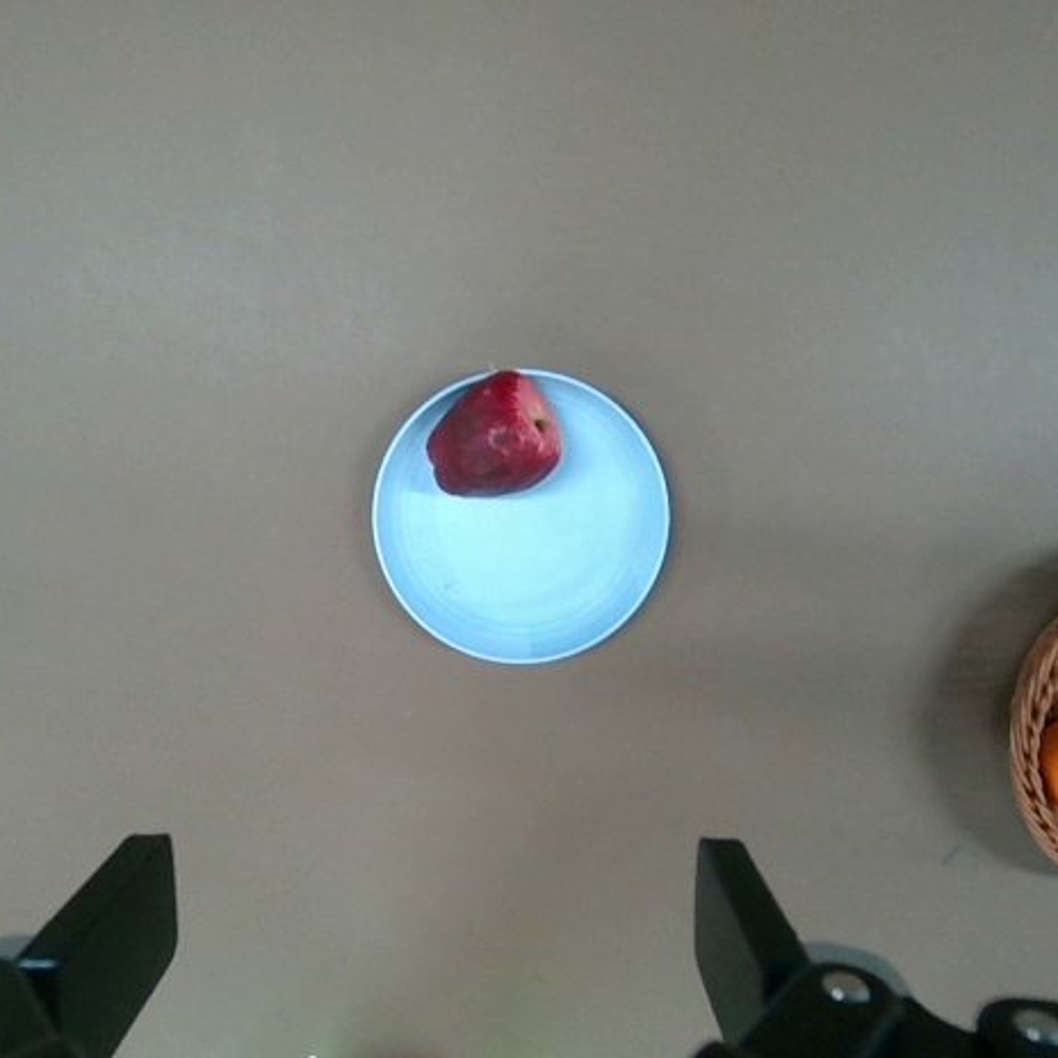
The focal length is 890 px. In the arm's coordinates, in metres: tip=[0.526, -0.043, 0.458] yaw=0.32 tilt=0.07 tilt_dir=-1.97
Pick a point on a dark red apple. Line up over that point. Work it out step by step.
Dark red apple: at (495, 436)
Spot straight below the gripper: (508, 552)
Gap right in the image ≈ -0.004 m
Gap up in the image ≈ 0.081 m
Image right, in the arm's axes = (cos(yaw), sin(yaw)) = (cos(0.32), sin(0.32)) = (0.949, 0.315)
Image up, in the arm's axes = (-sin(yaw), cos(yaw)) = (-0.315, 0.949)
Move = gap right × image right + gap up × image up = -0.004 × (0.949, 0.315) + 0.081 × (-0.315, 0.949) = (-0.029, 0.076) m
Target = tip + move = (0.526, -0.043) + (-0.029, 0.076) = (0.497, 0.033) m
Distance to move = √((-0.029)² + 0.076²) = 0.081 m
Lined up to begin with (within 0.02 m)? 0.081 ≥ 0.02, so no
